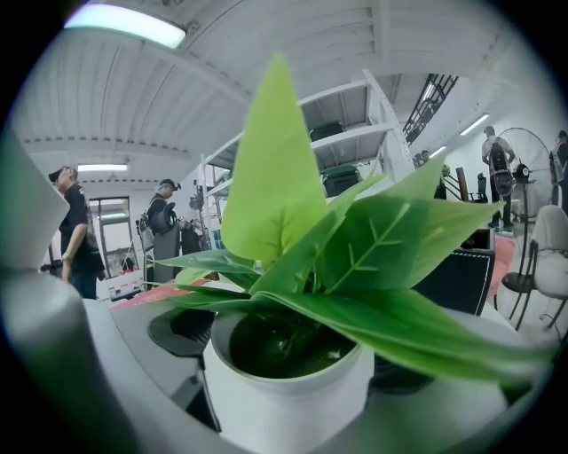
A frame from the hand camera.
Which has the larger distance to the camera, the surface at (333, 170) or the surface at (177, 158)? Use a full sentence.
Answer:
In terms of distance to the camera, between the surface at (333, 170) and the surface at (177, 158) the larger belongs to the surface at (177, 158).
Find the distance between the surface at (341, 114) and the surface at (333, 170). (Unit: centimetres) Use a full sentence.
Answer:
The distance of the surface at (341, 114) from the surface at (333, 170) is about 70.1 cm.
What's nearer the camera in this picture, the surface at (341, 114) or the surface at (161, 230)? Use a full sentence.
Answer:
Comparing how far the surface at (341, 114) and the surface at (161, 230) are from the camera, the nearer is the surface at (161, 230).
Guess how far the surface at (340, 182) is from the lens. (Unit: centimetres) Use a full sentence.
Answer:
From the lens, the surface at (340, 182) is about 97.1 cm away.
For this image, determine the depth of the surface at (232, 113). (Unit: centimetres) Use a full sentence.
Answer:
Relative to the camera, the surface at (232, 113) sits at a depth of 182.4 cm.
